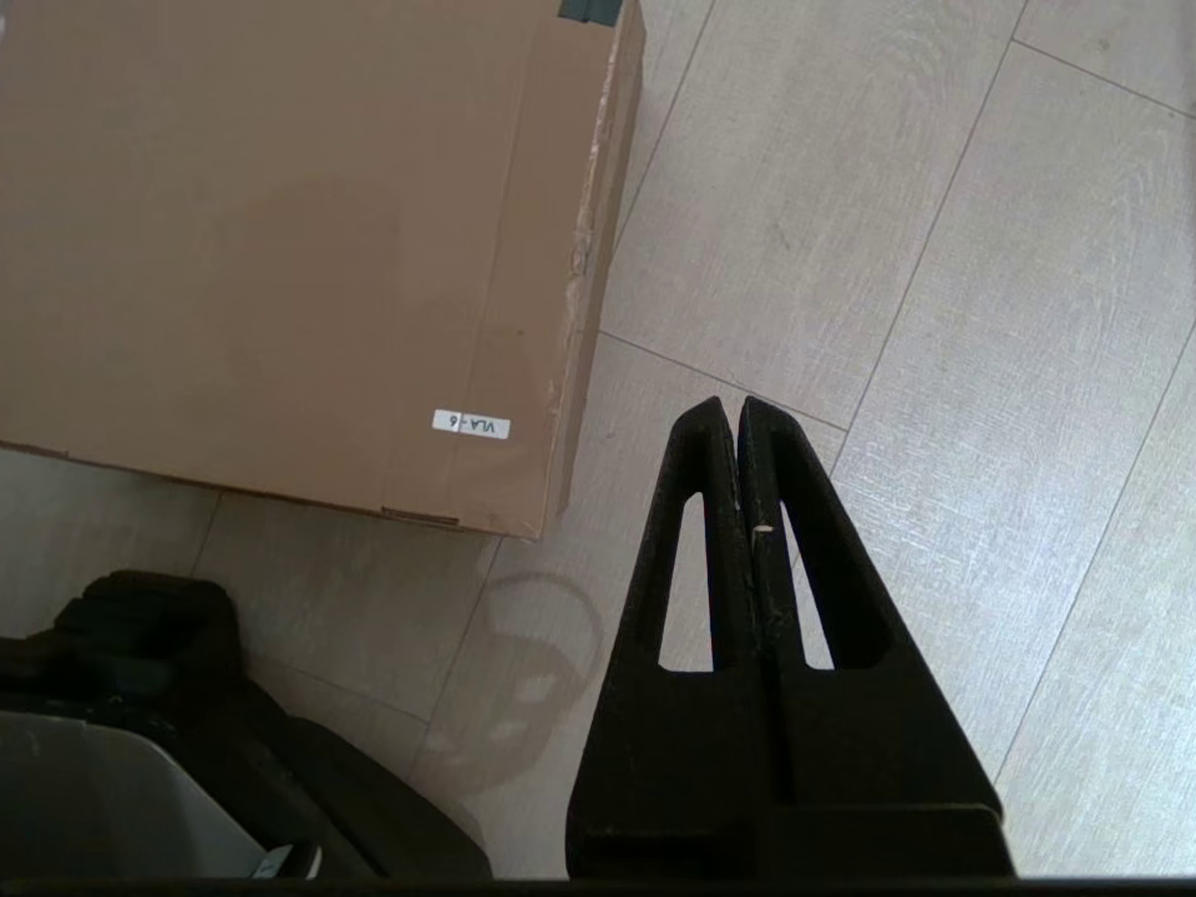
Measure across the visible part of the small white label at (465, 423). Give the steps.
True size: about 4.2 cm
Edge pixels: (434, 418), (509, 430)
Size in the image = sqrt((509 - 434)^2 + (430 - 418)^2) = 76 px
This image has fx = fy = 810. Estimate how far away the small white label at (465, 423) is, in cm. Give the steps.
Distance = focal length * true size / size in the image = 810 * 4.2 / 76 = 44.8 cm
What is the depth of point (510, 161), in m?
0.455
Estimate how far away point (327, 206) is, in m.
0.451
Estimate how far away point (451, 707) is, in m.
0.639
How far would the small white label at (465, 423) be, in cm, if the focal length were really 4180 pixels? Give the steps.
Distance = focal length * true size / size in the image = 4180 * 4.2 / 76 = 231.0 cm
